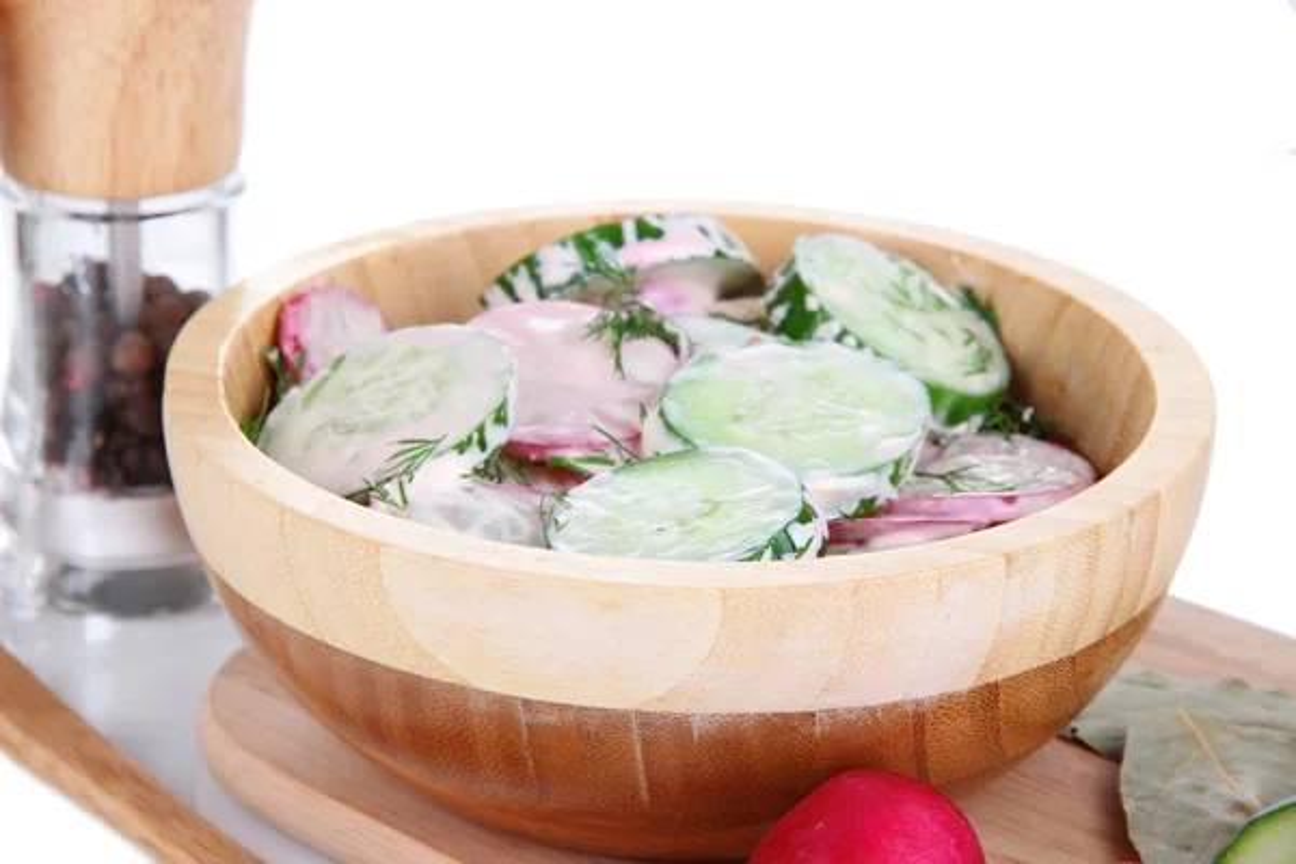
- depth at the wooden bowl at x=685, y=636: 0.44 m
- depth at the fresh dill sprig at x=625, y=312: 0.55 m
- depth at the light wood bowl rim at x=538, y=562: 0.45 m
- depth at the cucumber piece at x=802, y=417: 0.50 m
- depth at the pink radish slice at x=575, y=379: 0.53 m
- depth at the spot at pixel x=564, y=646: 0.45 m
